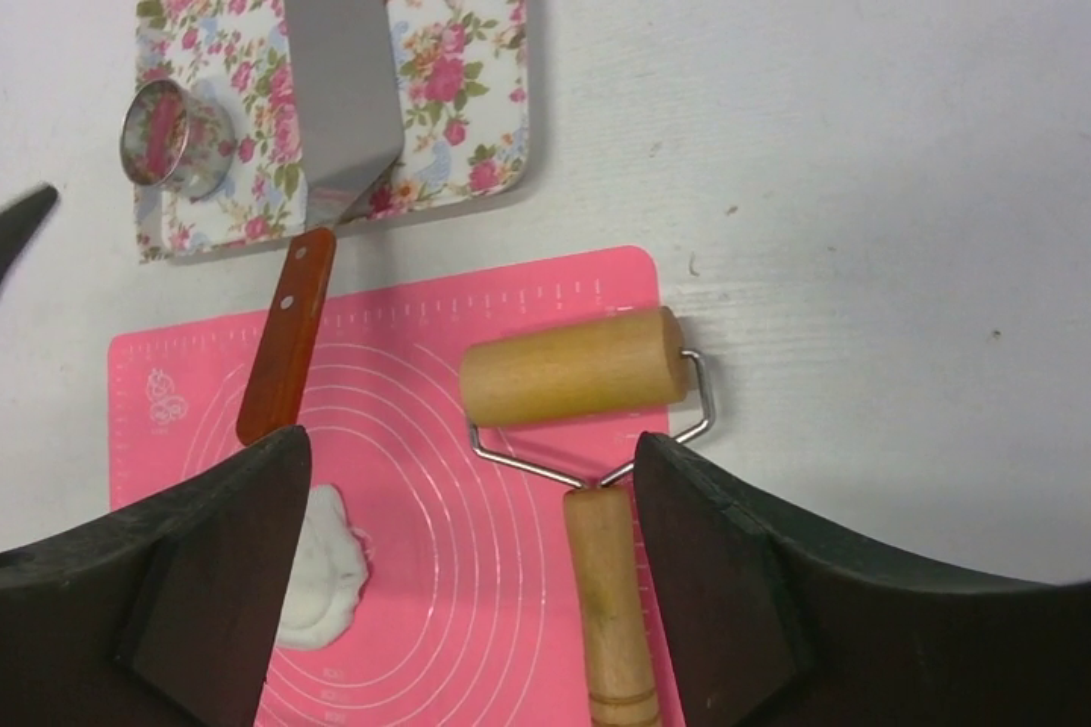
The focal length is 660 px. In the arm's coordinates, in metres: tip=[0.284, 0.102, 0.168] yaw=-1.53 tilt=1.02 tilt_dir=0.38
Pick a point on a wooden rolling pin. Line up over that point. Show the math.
Wooden rolling pin: at (597, 367)
Where the gripper would land: (649, 424)
Error right in the picture ≈ -0.011 m
Error up in the picture ≈ 0.023 m
Picture right, in the arm's axes = (cos(yaw), sin(yaw)) = (cos(-1.53), sin(-1.53)) = (0.041, -0.999)
Picture up, in the arm's axes = (-sin(yaw), cos(yaw)) = (0.999, 0.041)
Move = error right × picture right + error up × picture up = -0.011 × (0.041, -0.999) + 0.023 × (0.999, 0.041) = (0.023, 0.012) m
Target = tip + move = (0.284, 0.102) + (0.023, 0.012) = (0.307, 0.114) m
Distance to move = √(0.023² + 0.012²) = 0.026 m
Lined up before the move (within 0.02 m)? 0.026 ≥ 0.02, so no
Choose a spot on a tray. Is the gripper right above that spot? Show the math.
Tray: at (208, 41)
Where the gripper would land: (649, 424)
Error right in the picture ≈ -0.289 m
Error up in the picture ≈ 0.253 m
Picture right, in the arm's axes = (cos(yaw), sin(yaw)) = (cos(-1.53), sin(-1.53)) = (0.041, -0.999)
Picture up, in the arm's axes = (-sin(yaw), cos(yaw)) = (0.999, 0.041)
Move = error right × picture right + error up × picture up = -0.289 × (0.041, -0.999) + 0.253 × (0.999, 0.041) = (0.241, 0.299) m
Target = tip + move = (0.284, 0.102) + (0.241, 0.299) = (0.525, 0.401) m
Distance to move = √(0.241² + 0.299²) = 0.384 m
Lined up (within 0.02 m)? 0.384 ≥ 0.02, so no
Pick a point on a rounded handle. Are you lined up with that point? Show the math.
Rounded handle: at (618, 680)
Where the gripper would land: (649, 424)
Error right in the picture ≈ -0.007 m
Error up in the picture ≈ -0.104 m
Picture right, in the arm's axes = (cos(yaw), sin(yaw)) = (cos(-1.53), sin(-1.53)) = (0.041, -0.999)
Picture up, in the arm's axes = (-sin(yaw), cos(yaw)) = (0.999, 0.041)
Move = error right × picture right + error up × picture up = -0.007 × (0.041, -0.999) + (-0.104) × (0.999, 0.041) = (-0.104, 0.003) m
Target = tip + move = (0.284, 0.102) + (-0.104, 0.003) = (0.180, 0.105) m
Distance to move = √((-0.104)² + 0.003²) = 0.104 m
Lined up (within 0.02 m)? 0.104 ≥ 0.02, so no
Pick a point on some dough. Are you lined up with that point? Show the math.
Dough: at (329, 567)
Where the gripper would land: (649, 424)
Error right in the picture ≈ -0.178 m
Error up in the picture ≈ -0.082 m
Picture right, in the arm's axes = (cos(yaw), sin(yaw)) = (cos(-1.53), sin(-1.53)) = (0.041, -0.999)
Picture up, in the arm's axes = (-sin(yaw), cos(yaw)) = (0.999, 0.041)
Move = error right × picture right + error up × picture up = -0.178 × (0.041, -0.999) + (-0.082) × (0.999, 0.041) = (-0.089, 0.174) m
Target = tip + move = (0.284, 0.102) + (-0.089, 0.174) = (0.195, 0.276) m
Distance to move = √((-0.089)² + 0.174²) = 0.195 m
Lined up (within 0.02 m)? 0.195 ≥ 0.02, so no
